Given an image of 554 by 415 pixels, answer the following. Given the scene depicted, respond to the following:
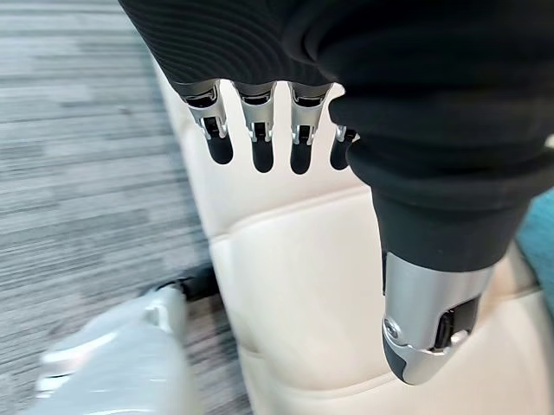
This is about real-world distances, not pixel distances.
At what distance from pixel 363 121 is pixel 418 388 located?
34.3cm

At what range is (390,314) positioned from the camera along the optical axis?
0.07 metres

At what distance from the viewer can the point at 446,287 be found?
0.189ft

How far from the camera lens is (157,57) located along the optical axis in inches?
3.15

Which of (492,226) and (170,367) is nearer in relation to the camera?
(492,226)

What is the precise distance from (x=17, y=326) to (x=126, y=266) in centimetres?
19.3

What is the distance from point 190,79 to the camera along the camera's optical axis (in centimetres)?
8.7

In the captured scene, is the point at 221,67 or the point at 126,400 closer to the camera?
the point at 221,67

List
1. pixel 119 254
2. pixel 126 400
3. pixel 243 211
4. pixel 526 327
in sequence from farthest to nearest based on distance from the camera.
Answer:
pixel 119 254
pixel 526 327
pixel 243 211
pixel 126 400

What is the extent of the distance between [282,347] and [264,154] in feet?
0.77

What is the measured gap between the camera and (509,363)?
369 mm

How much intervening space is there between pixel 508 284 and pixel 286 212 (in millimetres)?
354

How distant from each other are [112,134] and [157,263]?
0.954ft

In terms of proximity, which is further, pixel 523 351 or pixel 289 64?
pixel 523 351

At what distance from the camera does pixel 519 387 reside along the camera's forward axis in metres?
0.37

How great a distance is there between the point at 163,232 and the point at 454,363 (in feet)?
1.82

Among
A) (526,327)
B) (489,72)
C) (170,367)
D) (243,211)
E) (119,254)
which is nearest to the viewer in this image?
(489,72)

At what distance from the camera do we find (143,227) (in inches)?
22.56

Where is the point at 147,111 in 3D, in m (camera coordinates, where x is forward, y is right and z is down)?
(0.611, -0.305, -0.250)

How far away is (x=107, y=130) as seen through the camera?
574 millimetres

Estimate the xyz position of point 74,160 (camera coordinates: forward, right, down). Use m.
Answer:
(0.543, -0.418, -0.125)

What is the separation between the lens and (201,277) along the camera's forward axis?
1.921 feet

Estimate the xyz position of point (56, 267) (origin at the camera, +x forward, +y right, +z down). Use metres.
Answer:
(0.506, -0.422, 0.084)
